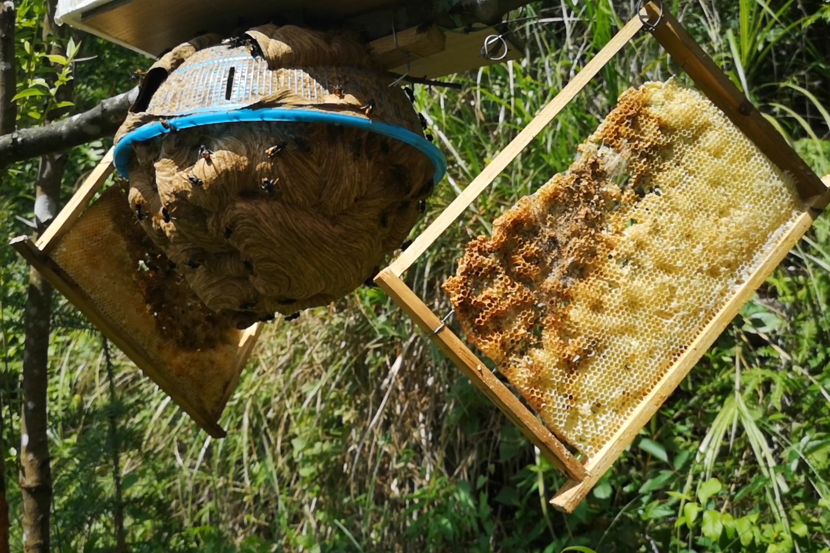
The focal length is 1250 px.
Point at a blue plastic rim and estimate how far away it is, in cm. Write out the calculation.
Location: (275, 115)
Edge pixels: (128, 133), (439, 150)
Apparent span = sqrt((439 - 128)^2 + (150 - 133)^2) = 311 px
Actual span: about 35.2 cm
Distance from the camera = focal length * actual span / apparent span = 1250 * 35.2 / 311 = 141.5 cm
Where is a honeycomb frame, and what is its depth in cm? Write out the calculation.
Location: (125, 336)
Edge pixels: (53, 222), (225, 434)
Apparent span = sqrt((225 - 53)^2 + (434 - 222)^2) = 273 px
Actual span: about 38.0 cm
Distance from the camera = focal length * actual span / apparent span = 1250 * 38.0 / 273 = 174.0 cm
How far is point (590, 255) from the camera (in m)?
1.393
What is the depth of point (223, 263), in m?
1.477
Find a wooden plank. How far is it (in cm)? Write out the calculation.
Location: (514, 149)
Edge pixels: (394, 273), (638, 16)
Apparent span = sqrt((638 - 394)^2 + (273 - 16)^2) = 354 px
Actual span: about 38.2 cm
Distance from the camera = focal length * actual span / apparent span = 1250 * 38.2 / 354 = 134.9 cm
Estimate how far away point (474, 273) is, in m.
1.353
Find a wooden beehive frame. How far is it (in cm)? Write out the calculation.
Location: (96, 315)
Edge pixels: (51, 223), (223, 435)
Apparent span = sqrt((223 - 51)^2 + (435 - 223)^2) = 273 px
Actual span: about 36.6 cm
Distance from the camera = focal length * actual span / apparent span = 1250 * 36.6 / 273 = 167.6 cm
